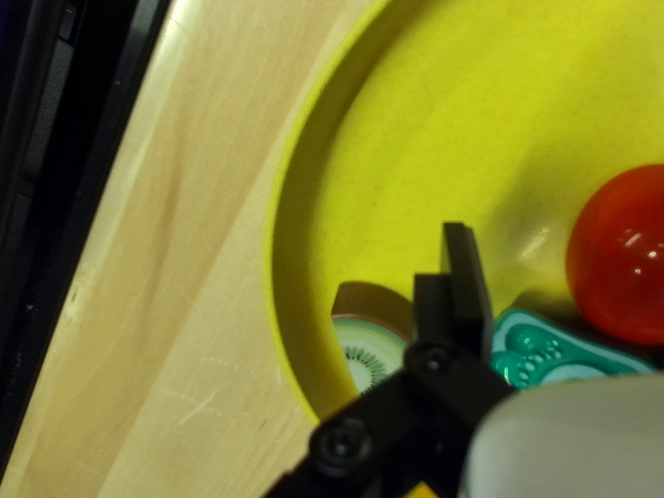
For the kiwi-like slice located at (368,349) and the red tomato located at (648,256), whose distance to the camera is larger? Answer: The kiwi-like slice.
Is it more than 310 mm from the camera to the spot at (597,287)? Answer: No.
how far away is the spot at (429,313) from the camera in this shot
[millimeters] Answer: 120 mm.
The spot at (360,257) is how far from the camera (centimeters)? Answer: 20 cm.
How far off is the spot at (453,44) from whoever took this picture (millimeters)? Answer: 162 mm.
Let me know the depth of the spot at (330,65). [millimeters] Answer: 147 mm.
